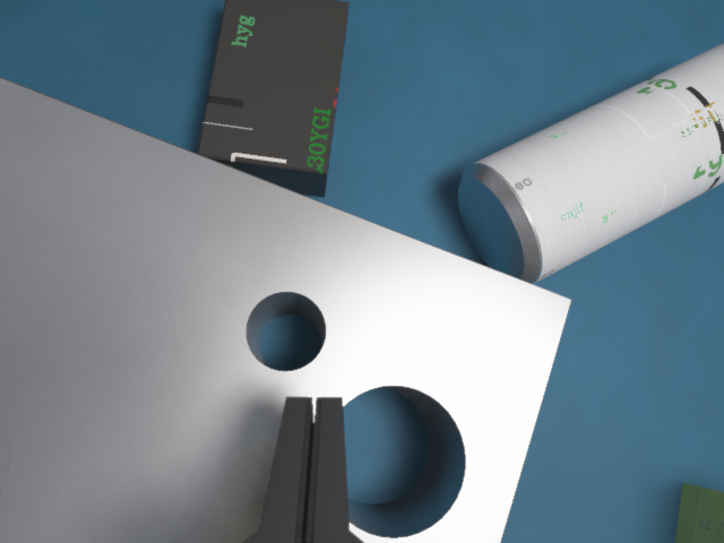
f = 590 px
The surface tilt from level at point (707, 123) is 9°.
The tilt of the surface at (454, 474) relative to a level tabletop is 90°.
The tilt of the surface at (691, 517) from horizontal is 90°.
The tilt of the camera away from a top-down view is 13°.
